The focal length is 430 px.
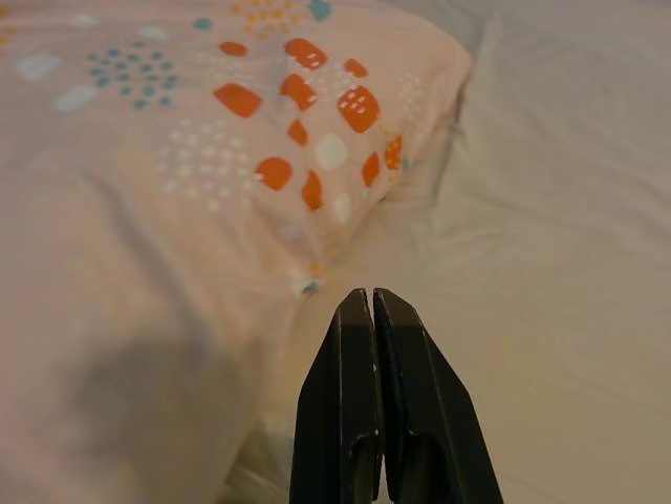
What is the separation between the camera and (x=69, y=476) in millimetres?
170

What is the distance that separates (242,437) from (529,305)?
8.75 inches

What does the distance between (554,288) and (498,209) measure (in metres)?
0.09

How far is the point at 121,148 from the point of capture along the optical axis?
0.781 ft

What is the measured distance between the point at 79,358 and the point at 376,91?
0.836ft

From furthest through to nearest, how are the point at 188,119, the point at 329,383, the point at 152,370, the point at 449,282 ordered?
the point at 449,282 > the point at 188,119 > the point at 152,370 > the point at 329,383

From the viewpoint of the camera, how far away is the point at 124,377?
7.41 inches

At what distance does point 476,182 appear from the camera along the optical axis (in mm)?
401

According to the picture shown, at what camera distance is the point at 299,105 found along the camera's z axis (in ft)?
0.92

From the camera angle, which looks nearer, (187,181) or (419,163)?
(187,181)

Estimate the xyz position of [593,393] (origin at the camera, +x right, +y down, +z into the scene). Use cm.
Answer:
(16.7, 9.5, 27.6)

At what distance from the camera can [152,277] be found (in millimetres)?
207

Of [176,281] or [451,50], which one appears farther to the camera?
[451,50]

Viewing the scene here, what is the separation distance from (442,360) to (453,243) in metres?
0.29

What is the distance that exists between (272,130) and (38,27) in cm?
17.1

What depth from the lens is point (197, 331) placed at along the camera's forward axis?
0.667 feet

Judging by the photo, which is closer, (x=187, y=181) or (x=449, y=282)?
(x=187, y=181)

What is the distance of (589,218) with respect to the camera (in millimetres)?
368

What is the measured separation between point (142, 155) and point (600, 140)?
432mm

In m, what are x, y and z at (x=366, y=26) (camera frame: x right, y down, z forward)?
(0.022, -0.174, 0.333)

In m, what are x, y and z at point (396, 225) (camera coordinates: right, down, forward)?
(0.050, -0.019, 0.357)

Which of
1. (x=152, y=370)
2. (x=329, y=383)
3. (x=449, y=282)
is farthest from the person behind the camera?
(x=449, y=282)

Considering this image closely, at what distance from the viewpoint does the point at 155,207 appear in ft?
0.74
